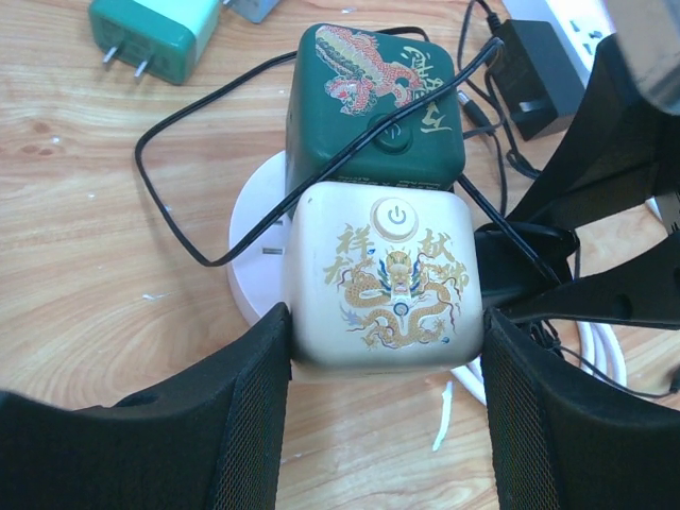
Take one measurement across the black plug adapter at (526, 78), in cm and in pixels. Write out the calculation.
Physical span ≈ 4.9 cm
Edge pixels: (499, 90), (569, 60)
Span in pixels = sqrt((569 - 499)^2 + (90 - 60)^2) = 76 px
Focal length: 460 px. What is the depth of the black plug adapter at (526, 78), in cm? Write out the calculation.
Distance from the camera = focal length * physical span / span in pixels = 460 * 4.9 / 76 = 29.7 cm
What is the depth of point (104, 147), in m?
0.198
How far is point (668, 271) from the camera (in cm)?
11.2
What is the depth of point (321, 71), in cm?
14.9
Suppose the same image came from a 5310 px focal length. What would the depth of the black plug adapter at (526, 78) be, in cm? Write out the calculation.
Distance from the camera = focal length * physical span / span in pixels = 5310 * 4.9 / 76 = 342.4 cm
